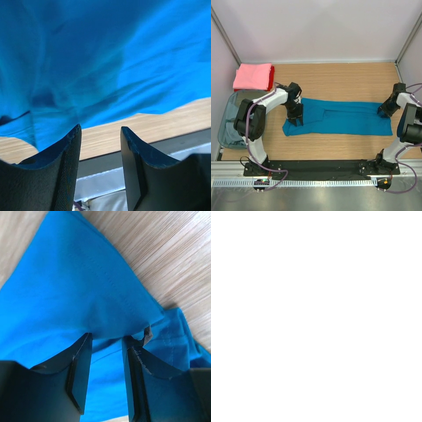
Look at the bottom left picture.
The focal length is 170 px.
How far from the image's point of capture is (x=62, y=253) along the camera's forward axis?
0.12 meters

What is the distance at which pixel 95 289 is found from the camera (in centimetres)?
13.3

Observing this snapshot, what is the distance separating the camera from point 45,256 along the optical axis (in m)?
0.12

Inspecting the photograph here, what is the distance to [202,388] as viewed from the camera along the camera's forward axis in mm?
31

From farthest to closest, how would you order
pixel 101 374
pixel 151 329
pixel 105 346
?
1. pixel 101 374
2. pixel 105 346
3. pixel 151 329

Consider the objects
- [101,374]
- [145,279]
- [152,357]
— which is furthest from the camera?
[101,374]

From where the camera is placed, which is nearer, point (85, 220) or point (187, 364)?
point (85, 220)

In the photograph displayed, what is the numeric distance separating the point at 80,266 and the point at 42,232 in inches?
1.25

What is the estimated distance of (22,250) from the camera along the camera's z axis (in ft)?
0.41

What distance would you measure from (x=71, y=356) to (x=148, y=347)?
0.08 metres

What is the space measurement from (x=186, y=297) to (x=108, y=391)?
0.16 m

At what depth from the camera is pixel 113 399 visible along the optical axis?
0.23 metres

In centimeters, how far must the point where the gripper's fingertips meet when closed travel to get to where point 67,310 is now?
4.1

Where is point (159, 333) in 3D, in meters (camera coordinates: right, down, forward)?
(0.045, 0.014, 0.141)

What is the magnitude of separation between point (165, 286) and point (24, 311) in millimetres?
129

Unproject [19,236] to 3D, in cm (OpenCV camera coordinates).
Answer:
(-5.9, -5.4, 11.8)

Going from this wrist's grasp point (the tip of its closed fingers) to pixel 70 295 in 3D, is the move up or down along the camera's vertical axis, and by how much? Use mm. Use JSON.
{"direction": "up", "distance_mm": 35}

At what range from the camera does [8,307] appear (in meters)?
0.17

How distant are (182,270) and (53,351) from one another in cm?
14.7

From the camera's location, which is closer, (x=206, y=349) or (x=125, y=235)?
(x=125, y=235)

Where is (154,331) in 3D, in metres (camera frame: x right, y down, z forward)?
(0.041, 0.012, 0.141)

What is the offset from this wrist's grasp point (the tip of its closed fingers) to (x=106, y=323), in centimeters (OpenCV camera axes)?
(0.0, -1.2, 0.0)

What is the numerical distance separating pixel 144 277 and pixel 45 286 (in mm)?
79

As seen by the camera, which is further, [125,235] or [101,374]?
[101,374]

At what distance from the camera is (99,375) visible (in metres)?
0.20

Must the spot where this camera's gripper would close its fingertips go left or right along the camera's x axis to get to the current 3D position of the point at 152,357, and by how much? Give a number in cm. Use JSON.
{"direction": "right", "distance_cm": 2.4}

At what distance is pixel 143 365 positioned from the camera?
7.9 cm
